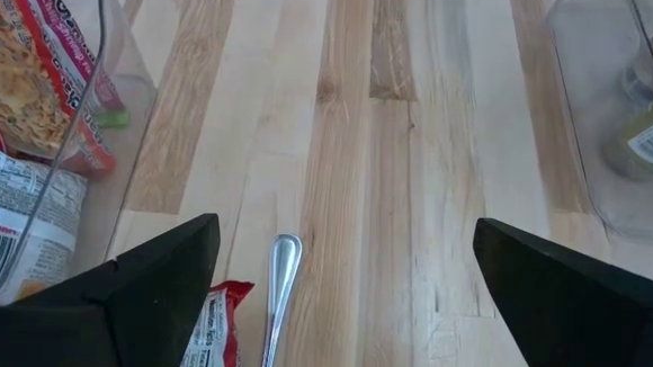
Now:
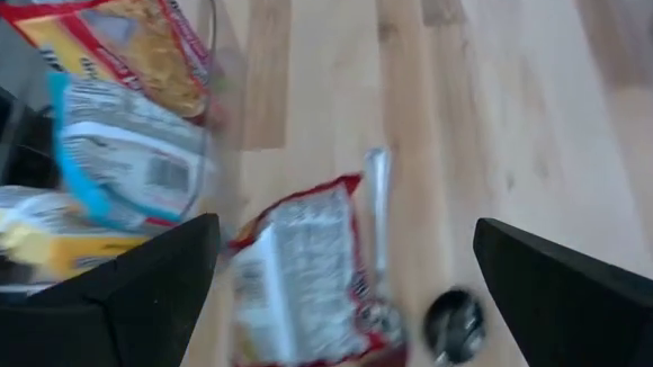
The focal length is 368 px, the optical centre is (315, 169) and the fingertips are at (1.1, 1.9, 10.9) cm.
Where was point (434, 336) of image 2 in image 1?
out of view
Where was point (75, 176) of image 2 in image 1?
out of view
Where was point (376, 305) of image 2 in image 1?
out of view
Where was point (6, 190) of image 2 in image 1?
out of view
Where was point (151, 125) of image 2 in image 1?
out of view
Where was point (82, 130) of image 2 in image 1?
out of view
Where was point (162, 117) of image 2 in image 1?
out of view
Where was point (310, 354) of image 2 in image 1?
out of view
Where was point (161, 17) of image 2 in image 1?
[21, 27]
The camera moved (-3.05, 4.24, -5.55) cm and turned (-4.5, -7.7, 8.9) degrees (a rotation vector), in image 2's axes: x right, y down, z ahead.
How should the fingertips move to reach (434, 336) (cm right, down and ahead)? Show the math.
Same point in image 1: out of view, so can't triangulate
Depth by eye ≈ 24.8 cm
Right of the camera = (x - centre x) · depth / focal length = (434 - 315) · 24.8 / 368 = 8.0 cm
Down from the camera = (y - centre y) · depth / focal length = (336 - 169) · 24.8 / 368 = 11.3 cm
From the fingertips = (right, down, depth) - fingertips = (8.0, 11.3, 24.8) - (1.1, 1.9, 10.9) = (6.9, 9.4, 13.9) cm
Between the fingers? no
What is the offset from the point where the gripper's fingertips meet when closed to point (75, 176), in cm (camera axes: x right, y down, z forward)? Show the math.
Same point in image 1: out of view, so can't triangulate
Depth by eye ≈ 20.4 cm
Right of the camera = (x - centre x) · depth / focal length = (75 - 315) · 20.4 / 368 = -13.3 cm
Down from the camera = (y - centre y) · depth / focal length = (176 - 169) · 20.4 / 368 = 0.4 cm
From the fingertips = (right, down, depth) - fingertips = (-13.3, 0.4, 20.4) - (1.1, 1.9, 10.9) = (-14.4, -1.5, 9.5) cm
Between the fingers? no
